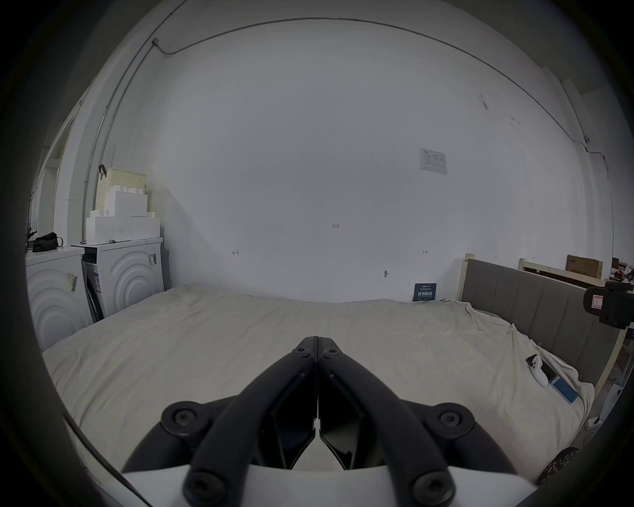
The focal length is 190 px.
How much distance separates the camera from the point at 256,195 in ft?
3.81

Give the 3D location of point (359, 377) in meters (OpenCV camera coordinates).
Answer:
(0.018, 0.051, 0.068)

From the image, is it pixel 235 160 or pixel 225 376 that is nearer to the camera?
pixel 225 376

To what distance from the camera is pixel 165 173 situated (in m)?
1.17

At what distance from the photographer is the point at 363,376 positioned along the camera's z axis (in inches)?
2.69

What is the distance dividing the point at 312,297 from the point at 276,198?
26.39 inches

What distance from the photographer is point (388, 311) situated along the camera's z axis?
3.222ft

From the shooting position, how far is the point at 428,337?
0.69 metres

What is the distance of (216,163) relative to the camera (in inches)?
45.14

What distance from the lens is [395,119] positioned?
105.6 centimetres

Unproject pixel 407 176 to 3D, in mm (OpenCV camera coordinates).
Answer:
(589, -508, 1104)

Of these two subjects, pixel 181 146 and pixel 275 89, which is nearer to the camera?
pixel 275 89

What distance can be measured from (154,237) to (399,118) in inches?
76.57

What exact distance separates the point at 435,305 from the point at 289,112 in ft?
5.26

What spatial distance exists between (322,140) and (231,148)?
0.63 meters

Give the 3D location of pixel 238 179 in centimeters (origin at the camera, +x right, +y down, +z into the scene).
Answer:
(-52.3, -49.3, 115.5)

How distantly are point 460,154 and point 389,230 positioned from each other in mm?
865

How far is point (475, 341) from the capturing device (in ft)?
1.89

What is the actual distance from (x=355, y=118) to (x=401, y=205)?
668 mm

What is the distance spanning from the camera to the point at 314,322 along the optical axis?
2.787 feet

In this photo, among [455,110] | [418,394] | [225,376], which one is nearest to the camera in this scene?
[418,394]

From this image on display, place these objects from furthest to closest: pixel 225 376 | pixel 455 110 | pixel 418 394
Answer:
pixel 455 110 → pixel 225 376 → pixel 418 394

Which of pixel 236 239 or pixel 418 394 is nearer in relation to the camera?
pixel 418 394
